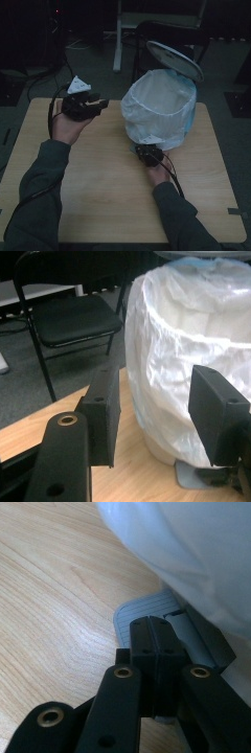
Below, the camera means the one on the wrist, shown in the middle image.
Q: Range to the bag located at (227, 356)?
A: Somewhere near 18.2 cm.
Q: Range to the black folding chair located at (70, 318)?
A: Somewhere near 108.6 cm.
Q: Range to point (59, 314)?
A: Somewhere near 111.7 cm.
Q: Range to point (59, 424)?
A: Somewhere near 7.0 cm.
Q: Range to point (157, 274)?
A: Somewhere near 31.2 cm.
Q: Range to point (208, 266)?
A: Somewhere near 31.4 cm.
